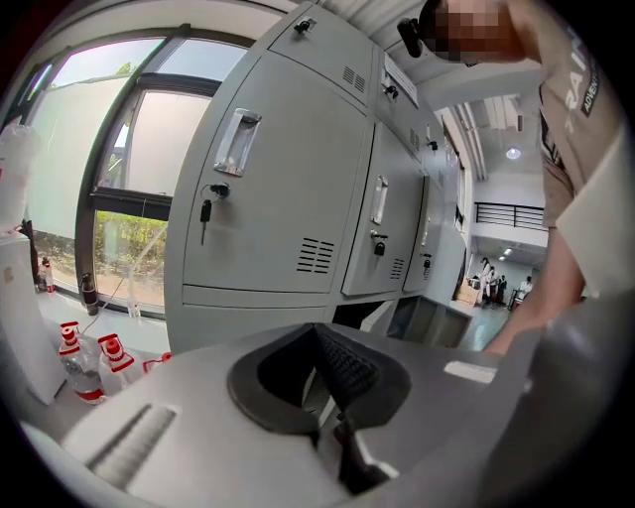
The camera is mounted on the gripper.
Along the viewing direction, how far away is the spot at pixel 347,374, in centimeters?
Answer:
Around 6.4 cm.
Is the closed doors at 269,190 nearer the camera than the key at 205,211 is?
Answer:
No
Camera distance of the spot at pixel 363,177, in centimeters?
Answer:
29.1 cm, roughly.
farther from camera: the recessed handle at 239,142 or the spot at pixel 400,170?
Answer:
It's the spot at pixel 400,170.
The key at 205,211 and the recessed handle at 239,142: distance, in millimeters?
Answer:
I'd say 113 mm.
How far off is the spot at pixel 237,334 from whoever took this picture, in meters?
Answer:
0.220 m.
